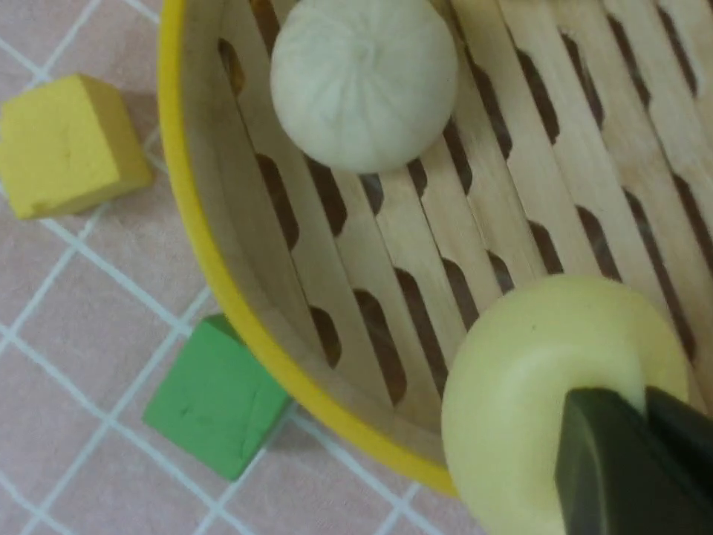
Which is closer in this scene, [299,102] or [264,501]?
[299,102]

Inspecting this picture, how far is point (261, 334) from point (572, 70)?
12.2 cm

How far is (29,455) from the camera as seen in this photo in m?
0.264

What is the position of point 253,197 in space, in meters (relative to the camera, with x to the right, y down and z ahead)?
(-0.032, -0.022, 0.212)

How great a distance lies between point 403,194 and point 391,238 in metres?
0.014

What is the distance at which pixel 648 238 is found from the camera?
0.202 m

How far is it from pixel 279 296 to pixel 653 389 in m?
0.119

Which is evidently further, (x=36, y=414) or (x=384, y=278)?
(x=36, y=414)

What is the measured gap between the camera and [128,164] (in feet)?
0.754

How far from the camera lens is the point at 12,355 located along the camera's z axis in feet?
0.880

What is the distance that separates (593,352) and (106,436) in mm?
205

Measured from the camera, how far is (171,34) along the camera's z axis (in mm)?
186

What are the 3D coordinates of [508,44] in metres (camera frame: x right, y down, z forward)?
(0.047, -0.068, 0.209)

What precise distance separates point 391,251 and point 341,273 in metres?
0.017

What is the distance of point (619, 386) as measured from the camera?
11.1 cm

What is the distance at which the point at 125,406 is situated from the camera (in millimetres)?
258

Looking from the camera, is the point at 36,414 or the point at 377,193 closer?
the point at 377,193

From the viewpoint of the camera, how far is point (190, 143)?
188 millimetres

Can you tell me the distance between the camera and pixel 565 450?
0.347 ft

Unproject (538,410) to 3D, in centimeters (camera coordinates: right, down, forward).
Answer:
(3.1, 2.4, 11.5)

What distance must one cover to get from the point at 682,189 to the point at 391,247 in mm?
87
